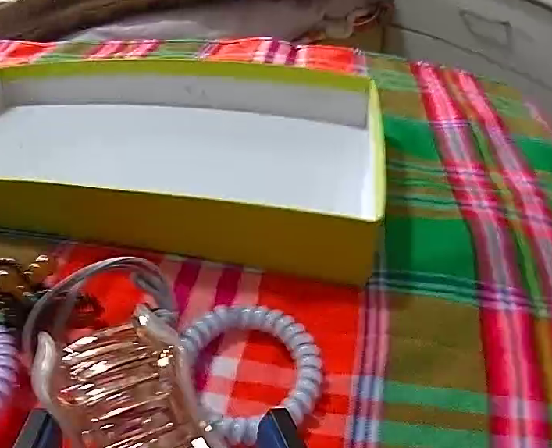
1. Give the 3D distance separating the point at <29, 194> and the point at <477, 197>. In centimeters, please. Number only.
23
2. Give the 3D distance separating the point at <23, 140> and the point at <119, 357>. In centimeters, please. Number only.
23
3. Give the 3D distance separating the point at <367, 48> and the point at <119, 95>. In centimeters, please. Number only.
74
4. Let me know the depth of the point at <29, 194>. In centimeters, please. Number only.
19
